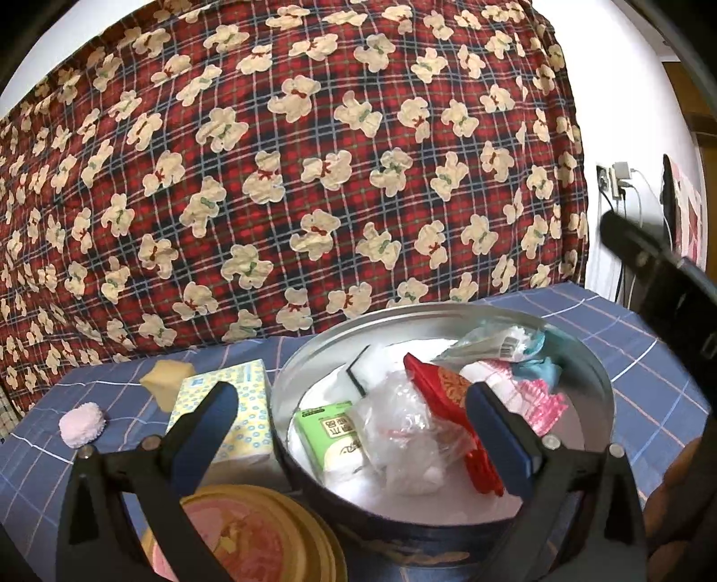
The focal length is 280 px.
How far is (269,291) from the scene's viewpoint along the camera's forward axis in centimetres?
40.2

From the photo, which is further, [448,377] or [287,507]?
[448,377]

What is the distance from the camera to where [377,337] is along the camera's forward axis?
1.037 ft

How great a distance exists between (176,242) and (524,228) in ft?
2.011

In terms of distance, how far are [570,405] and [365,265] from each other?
0.342m

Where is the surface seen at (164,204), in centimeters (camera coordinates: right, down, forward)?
(-27.1, -14.8, 31.1)

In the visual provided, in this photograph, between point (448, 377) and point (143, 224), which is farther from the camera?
point (143, 224)

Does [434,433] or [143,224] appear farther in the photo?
[143,224]

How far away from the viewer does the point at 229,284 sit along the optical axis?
0.382 m

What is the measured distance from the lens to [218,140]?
299 mm

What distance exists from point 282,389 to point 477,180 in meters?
0.441

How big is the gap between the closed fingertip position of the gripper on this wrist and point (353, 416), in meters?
0.068

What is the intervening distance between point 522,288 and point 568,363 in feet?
1.100

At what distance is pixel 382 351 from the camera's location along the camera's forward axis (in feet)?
0.805

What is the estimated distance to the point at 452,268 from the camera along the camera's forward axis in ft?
1.487

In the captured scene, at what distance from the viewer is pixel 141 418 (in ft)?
0.798

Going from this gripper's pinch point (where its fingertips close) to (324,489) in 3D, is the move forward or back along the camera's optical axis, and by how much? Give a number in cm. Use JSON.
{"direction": "back", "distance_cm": 2.3}

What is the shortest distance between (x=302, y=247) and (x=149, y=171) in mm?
276

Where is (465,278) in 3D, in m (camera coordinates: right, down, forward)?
(0.207, -0.051, 0.463)

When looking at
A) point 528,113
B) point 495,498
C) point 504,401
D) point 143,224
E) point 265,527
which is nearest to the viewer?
point 265,527

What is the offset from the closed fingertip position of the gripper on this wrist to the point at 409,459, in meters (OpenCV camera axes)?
(0.036, 0.059, 0.016)

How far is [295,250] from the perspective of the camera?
387 mm

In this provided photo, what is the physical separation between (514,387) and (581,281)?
550mm

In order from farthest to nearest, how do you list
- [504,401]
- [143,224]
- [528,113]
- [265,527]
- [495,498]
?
1. [528,113]
2. [143,224]
3. [504,401]
4. [495,498]
5. [265,527]

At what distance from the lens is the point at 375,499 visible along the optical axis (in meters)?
0.149

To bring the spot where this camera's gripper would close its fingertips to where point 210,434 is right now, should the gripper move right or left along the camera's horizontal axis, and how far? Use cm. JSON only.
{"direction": "left", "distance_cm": 5.0}

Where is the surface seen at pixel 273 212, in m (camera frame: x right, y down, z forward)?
(-0.108, -0.132, 0.358)
